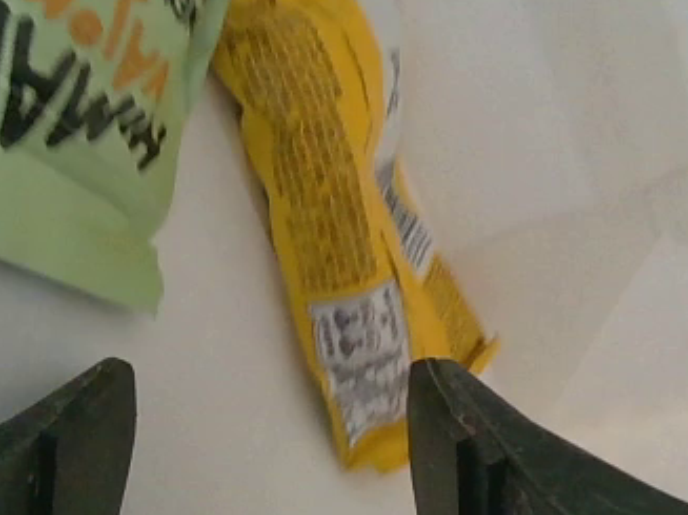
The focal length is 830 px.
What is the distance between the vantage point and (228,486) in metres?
0.182

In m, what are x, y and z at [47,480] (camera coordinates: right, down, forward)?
(-0.034, 0.026, 0.094)

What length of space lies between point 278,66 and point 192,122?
2.2 cm

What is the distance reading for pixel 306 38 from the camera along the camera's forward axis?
0.179 m

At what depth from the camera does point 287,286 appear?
7.96 inches

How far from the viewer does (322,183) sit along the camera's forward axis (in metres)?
0.182

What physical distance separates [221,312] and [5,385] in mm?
56

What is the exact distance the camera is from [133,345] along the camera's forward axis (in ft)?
0.530

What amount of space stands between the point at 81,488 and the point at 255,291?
0.089m

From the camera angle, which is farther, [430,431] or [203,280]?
[203,280]

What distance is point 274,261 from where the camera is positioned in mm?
199

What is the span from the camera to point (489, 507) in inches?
3.59

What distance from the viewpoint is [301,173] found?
183mm

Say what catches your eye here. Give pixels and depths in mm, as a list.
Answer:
- yellow packet (333,219): 183 mm

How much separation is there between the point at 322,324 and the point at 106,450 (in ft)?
0.241

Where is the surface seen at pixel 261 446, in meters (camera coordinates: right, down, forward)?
(-0.019, 0.044, 0.192)
